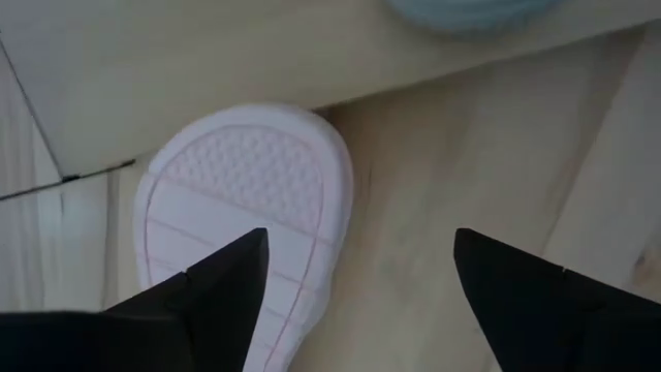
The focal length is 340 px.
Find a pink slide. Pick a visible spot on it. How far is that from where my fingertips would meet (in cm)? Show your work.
Where the fingertips would meet: pixel (363, 247), depth ~ 11.0 cm
Pink slide: pixel (249, 172), depth ~ 13.3 cm
Ahead = object depth - fingertip depth = 13.3 - 11.0 = 2.3 cm
Right of the fingertips ~ -4.3 cm
Down from the fingertips ~ -2.6 cm
Total distance = sqrt(ahead**2 + right**2 + down**2) = sqrt(2.3**2 + (-4.3)**2 + (-2.6)**2) = 5.5 cm
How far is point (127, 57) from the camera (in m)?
0.15
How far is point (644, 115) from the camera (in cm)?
16.3
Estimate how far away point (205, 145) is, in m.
0.14
